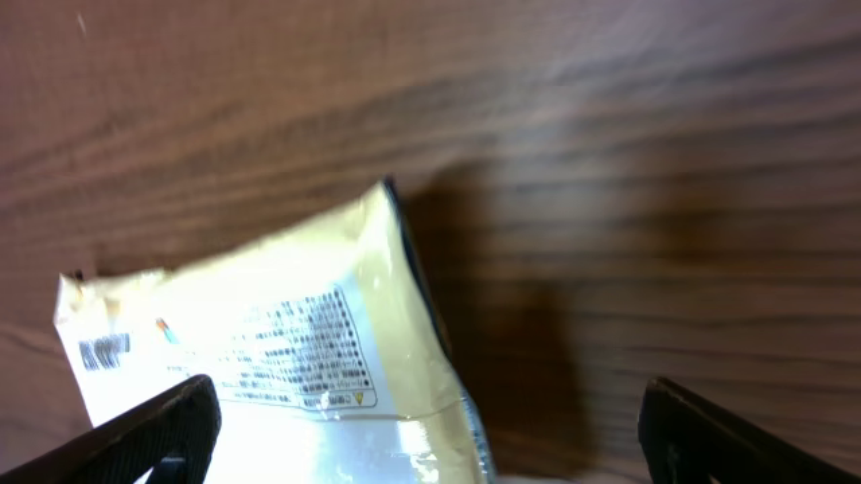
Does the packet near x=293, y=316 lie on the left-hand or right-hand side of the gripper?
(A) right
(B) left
B
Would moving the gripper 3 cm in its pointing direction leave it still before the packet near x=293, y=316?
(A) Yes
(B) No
A
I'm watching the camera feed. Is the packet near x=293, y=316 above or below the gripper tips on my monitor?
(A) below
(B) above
B
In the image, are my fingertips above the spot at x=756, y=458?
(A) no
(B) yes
B
